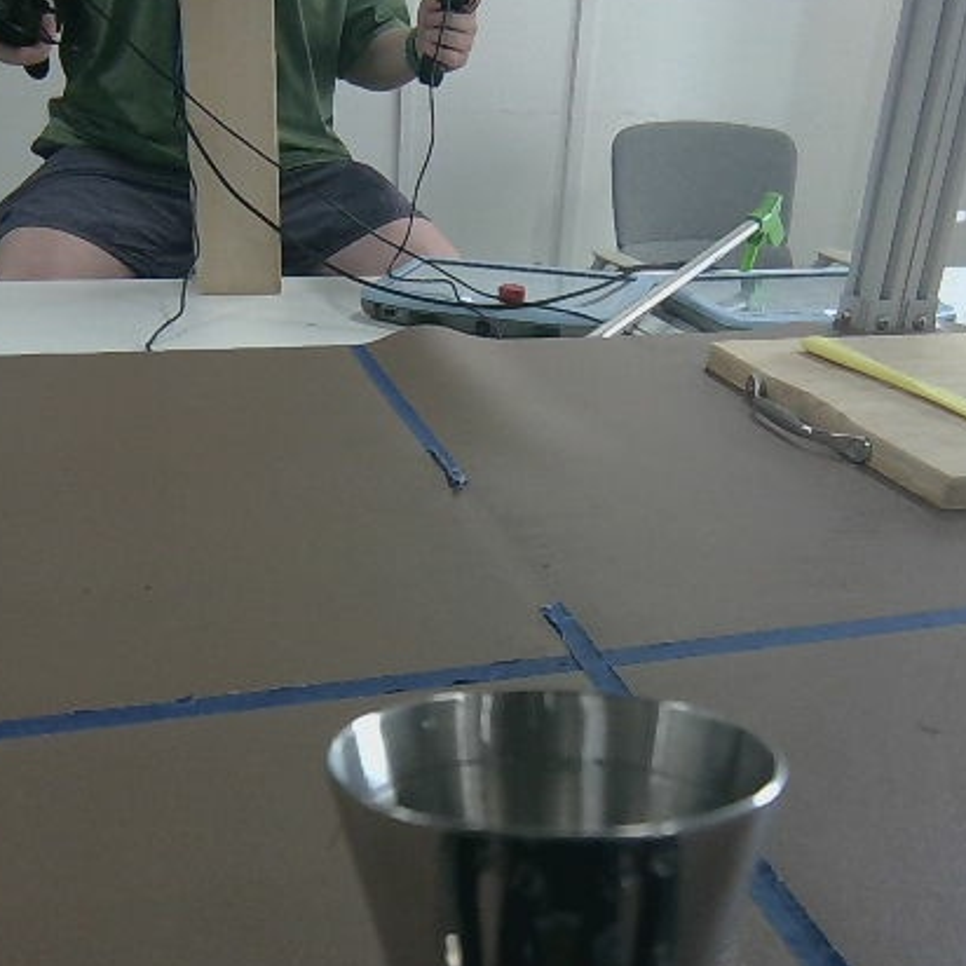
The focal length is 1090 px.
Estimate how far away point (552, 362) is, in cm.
69.5
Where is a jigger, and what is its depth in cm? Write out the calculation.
Pixel: (552, 887)
Edge pixels: (366, 898), (737, 898)
Size in pixels = 737 − 366 = 371 px
Physical size ≈ 5.5 cm
Distance from the camera = focal length × physical size / size in pixels = 1090 × 5.5 / 371 = 16.2 cm
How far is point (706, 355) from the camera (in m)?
0.728
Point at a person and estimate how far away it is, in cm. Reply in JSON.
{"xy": [120, 101], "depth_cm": 147.5}
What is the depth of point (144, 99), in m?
1.463
